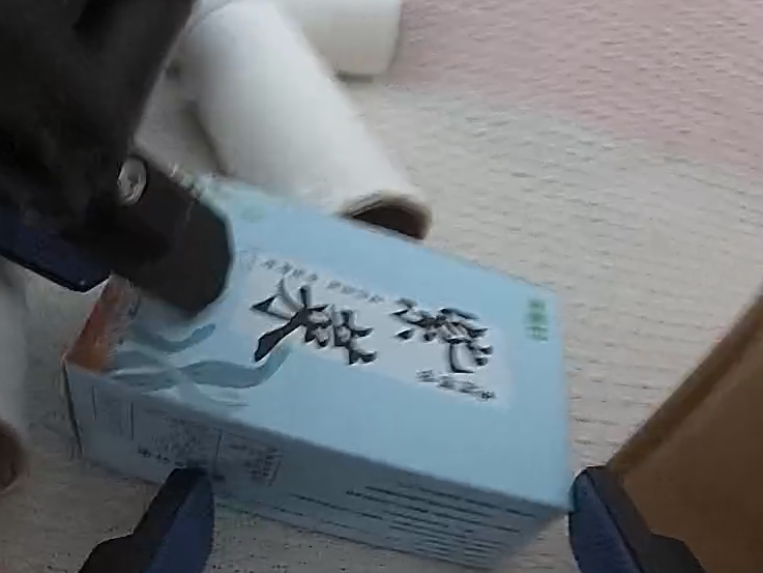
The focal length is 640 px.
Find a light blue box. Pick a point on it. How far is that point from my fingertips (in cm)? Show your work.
Where the fingertips would meet: at (385, 480), depth ≈ 12.9 cm
Light blue box: at (368, 385), depth ≈ 11.9 cm
Forward = object depth - fingertip depth = 11.9 - 12.9 = -1.0 cm
Right of the fingertips ≈ -0.3 cm
Down from the fingertips ≈ -2.1 cm
Total distance = √(forward² + right² + down²) = √((-1.0)² + (-0.3)² + (-2.1)²) = 2.3 cm
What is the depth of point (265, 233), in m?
0.135
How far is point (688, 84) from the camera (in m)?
0.310
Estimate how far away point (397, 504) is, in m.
0.120
